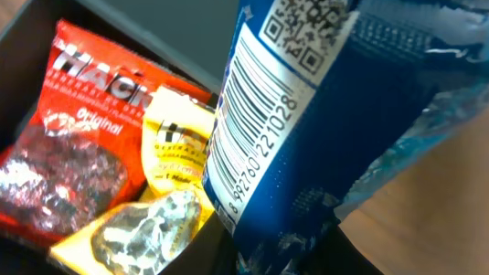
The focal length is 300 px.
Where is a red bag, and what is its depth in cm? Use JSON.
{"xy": [68, 174], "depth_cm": 20.3}
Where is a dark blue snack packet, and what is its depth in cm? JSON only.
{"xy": [385, 37], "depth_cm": 5.1}
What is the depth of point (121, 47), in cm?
20.7
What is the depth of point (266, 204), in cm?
6.7
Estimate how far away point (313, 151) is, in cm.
6.0
